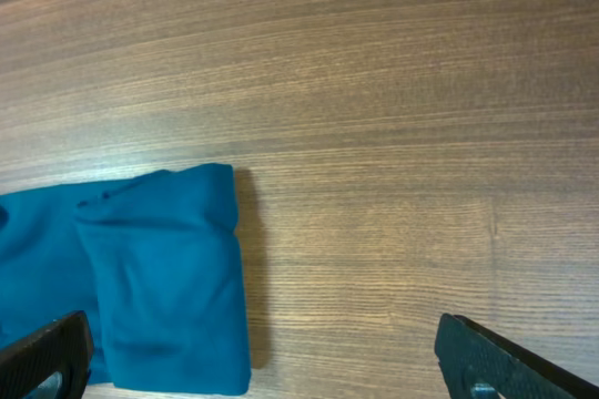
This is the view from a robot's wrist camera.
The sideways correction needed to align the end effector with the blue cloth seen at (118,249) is 139 millimetres left.
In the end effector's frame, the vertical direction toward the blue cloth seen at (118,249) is down.
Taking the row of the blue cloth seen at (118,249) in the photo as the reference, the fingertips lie below it.
